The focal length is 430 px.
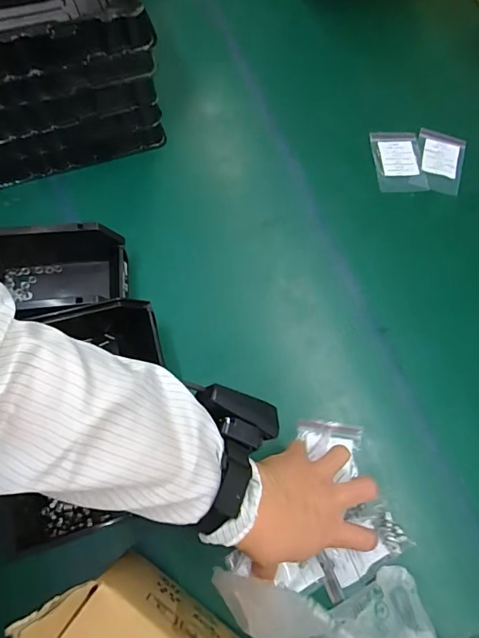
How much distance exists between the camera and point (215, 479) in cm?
29.5

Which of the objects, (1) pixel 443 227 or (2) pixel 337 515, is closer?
(2) pixel 337 515

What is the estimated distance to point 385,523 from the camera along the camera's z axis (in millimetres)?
431

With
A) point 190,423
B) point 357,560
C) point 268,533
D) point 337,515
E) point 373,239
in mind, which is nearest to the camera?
point 190,423

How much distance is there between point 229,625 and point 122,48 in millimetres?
589

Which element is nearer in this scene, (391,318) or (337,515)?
(337,515)

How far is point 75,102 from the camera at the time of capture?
50.3 cm

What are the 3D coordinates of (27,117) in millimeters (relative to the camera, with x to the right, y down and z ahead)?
(-247, -236, 499)

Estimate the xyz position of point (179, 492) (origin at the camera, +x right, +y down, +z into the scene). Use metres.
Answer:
(-0.039, 0.114, 0.279)

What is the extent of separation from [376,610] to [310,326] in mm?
283

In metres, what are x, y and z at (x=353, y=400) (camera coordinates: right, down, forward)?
(0.131, 0.093, 0.487)

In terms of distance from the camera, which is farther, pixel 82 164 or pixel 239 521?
pixel 82 164

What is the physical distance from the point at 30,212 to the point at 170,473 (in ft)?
1.465

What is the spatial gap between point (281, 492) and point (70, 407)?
0.183 m

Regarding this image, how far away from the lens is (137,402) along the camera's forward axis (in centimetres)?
26.9

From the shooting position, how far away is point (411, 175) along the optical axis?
0.601 metres

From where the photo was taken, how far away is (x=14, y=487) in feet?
0.768

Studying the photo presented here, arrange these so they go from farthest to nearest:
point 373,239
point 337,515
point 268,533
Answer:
1. point 373,239
2. point 337,515
3. point 268,533

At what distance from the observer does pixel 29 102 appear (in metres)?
0.483

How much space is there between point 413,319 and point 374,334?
52 mm

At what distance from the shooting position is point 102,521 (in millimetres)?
419

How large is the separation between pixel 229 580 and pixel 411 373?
0.977 feet

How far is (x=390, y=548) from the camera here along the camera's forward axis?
0.426 m
